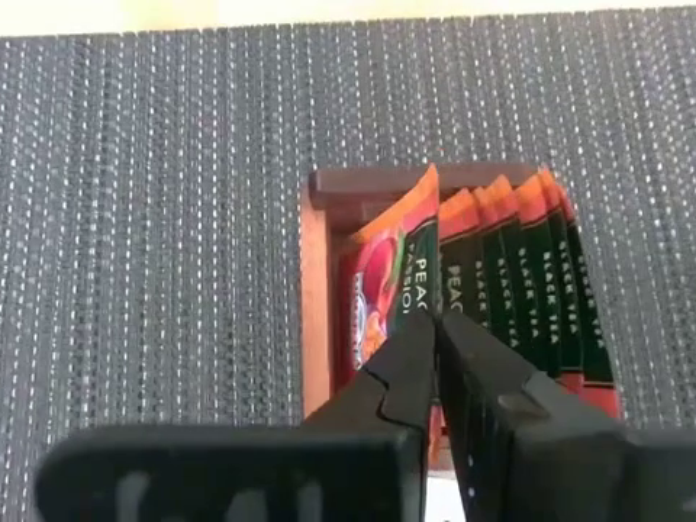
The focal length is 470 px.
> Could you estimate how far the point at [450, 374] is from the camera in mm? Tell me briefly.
Roughly 85 mm from the viewpoint.
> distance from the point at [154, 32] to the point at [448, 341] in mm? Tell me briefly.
It's about 213 mm.
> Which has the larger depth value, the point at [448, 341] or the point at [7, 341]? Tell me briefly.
the point at [7, 341]
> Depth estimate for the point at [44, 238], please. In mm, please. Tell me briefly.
Somewhere near 207 mm.
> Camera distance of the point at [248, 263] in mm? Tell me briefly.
Around 199 mm.
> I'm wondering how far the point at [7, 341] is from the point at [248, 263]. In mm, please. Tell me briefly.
I get 98 mm.
